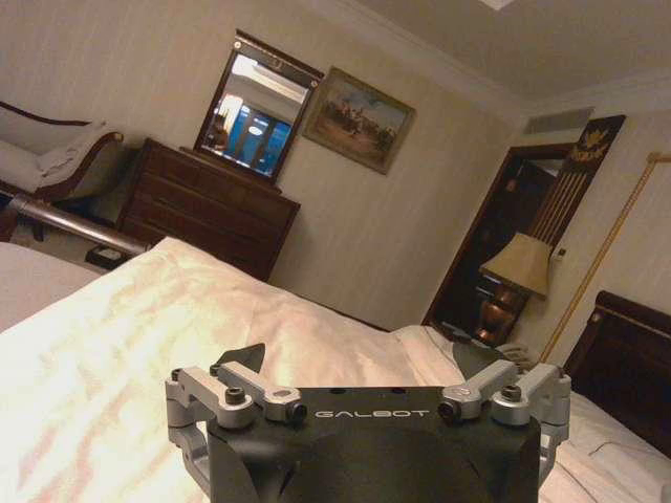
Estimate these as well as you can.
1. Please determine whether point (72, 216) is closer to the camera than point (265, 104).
Yes
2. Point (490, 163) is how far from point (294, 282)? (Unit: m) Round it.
2.0
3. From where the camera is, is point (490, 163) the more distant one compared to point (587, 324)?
Yes
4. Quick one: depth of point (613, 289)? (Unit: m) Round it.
2.1
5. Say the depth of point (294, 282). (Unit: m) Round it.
3.6
